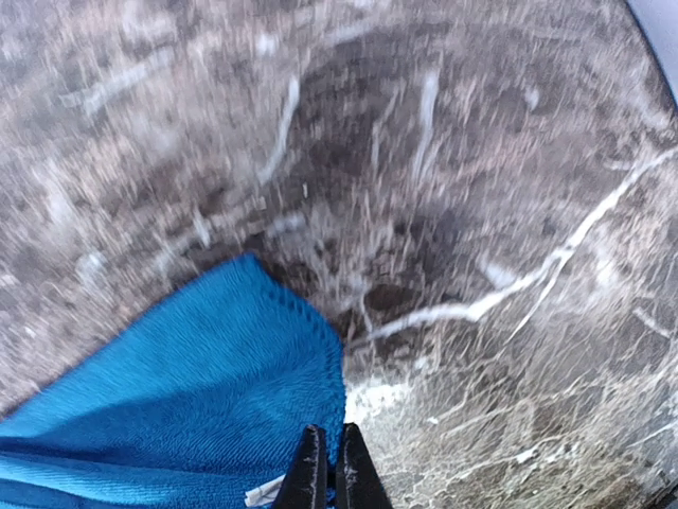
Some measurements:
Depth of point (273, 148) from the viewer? Approximately 129 millimeters.
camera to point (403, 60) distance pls Approximately 126 millimeters.
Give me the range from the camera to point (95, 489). Approximately 130 millimeters.
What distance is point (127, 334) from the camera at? Approximately 133 millimeters.
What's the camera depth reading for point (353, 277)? Approximately 133 millimeters.
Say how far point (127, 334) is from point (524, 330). Approximately 166 millimeters.
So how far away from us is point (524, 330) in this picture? Approximately 135 millimeters.
